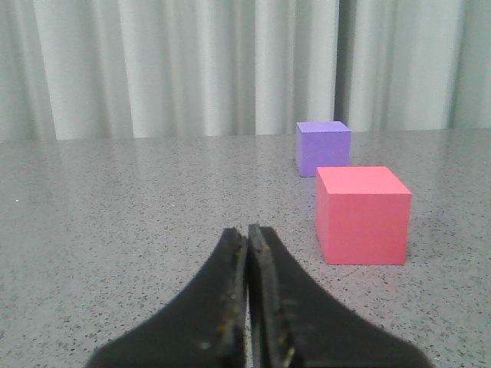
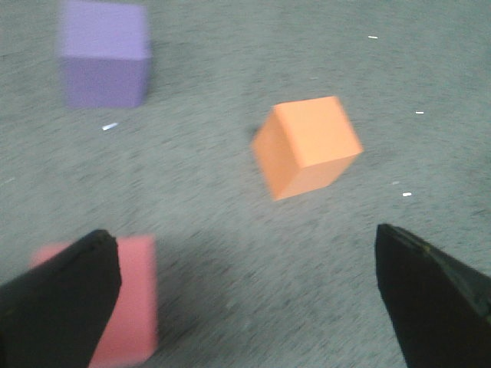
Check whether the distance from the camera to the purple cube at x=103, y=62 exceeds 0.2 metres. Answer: Yes
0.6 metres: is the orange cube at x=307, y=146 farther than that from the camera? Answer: No
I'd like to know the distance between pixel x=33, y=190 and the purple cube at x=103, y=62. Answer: 0.108 metres
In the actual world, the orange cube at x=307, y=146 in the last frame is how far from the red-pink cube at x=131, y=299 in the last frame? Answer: 0.166 metres
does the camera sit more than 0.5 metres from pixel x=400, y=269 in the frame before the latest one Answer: No
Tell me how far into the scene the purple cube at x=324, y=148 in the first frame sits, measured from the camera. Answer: 0.472 metres
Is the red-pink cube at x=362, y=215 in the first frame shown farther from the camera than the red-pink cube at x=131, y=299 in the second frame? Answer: Yes
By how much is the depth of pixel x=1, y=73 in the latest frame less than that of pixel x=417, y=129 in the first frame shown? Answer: 0.404 metres
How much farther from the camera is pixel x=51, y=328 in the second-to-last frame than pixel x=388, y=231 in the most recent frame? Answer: 0.142 metres
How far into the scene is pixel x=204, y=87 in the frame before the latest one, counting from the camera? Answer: 0.685 metres
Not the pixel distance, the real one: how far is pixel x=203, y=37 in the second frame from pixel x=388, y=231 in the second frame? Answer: 0.359 metres
